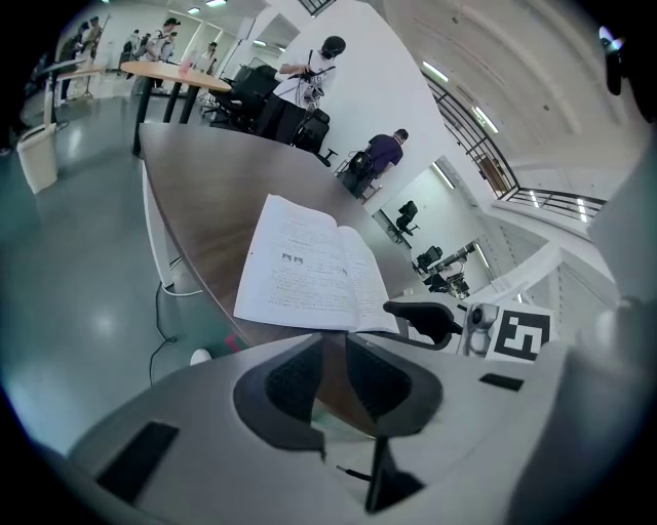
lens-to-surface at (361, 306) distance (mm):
295
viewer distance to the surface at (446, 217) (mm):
4298
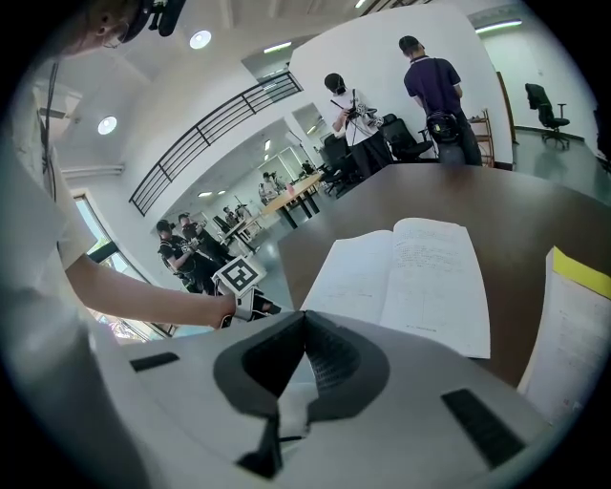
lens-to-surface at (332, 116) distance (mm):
2984
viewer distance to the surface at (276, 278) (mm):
2054
